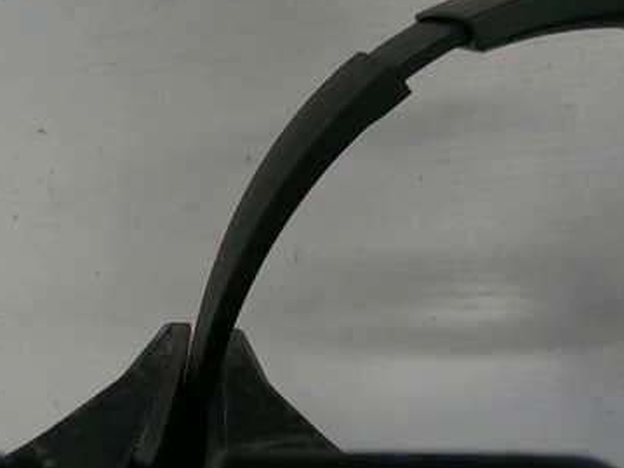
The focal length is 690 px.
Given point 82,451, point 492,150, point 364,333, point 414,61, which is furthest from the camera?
point 364,333

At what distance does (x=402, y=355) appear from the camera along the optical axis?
287 millimetres

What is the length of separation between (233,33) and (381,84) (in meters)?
0.19

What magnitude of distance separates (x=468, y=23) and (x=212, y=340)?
59mm

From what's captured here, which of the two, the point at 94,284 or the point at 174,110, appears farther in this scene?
the point at 94,284

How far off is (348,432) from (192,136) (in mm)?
144

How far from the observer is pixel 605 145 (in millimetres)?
260

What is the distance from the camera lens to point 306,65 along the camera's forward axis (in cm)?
27.1

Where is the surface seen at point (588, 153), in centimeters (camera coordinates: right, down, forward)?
(9.9, -2.9, 26.2)

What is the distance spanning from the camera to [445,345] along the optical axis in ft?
0.93

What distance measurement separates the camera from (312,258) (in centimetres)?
28.5

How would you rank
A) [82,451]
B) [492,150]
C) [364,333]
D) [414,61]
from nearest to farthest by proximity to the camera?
[82,451], [414,61], [492,150], [364,333]

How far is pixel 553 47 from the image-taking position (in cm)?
25.7

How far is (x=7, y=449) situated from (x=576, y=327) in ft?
0.90

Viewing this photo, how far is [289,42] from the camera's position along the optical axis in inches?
10.65

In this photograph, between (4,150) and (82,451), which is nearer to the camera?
(82,451)

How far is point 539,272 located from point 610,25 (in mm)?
181

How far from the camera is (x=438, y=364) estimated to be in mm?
285

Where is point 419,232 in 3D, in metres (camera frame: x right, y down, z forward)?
(0.042, 0.000, 0.276)

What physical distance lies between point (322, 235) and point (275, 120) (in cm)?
5.0

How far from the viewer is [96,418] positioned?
0.290ft

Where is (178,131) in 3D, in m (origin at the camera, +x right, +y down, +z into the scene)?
(-0.056, -0.043, 0.284)
